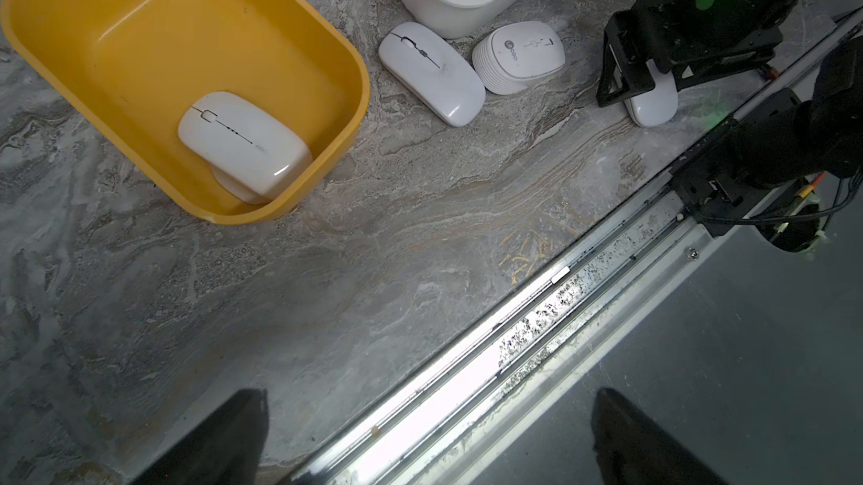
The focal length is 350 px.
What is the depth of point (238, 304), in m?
0.284
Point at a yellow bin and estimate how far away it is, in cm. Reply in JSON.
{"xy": [148, 15], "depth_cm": 31.8}
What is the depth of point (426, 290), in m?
0.309
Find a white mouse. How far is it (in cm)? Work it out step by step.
Position in the image: (421, 56)
Edge pixels: (390, 32), (478, 111)
Size in the image = √((478 - 390)² + (111 - 32)²) = 118 px
True size ≈ 10.8 cm
Distance from the camera = focal length × true size / size in the image = 350 × 10.8 / 118 = 32.0 cm
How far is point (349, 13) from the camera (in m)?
0.351
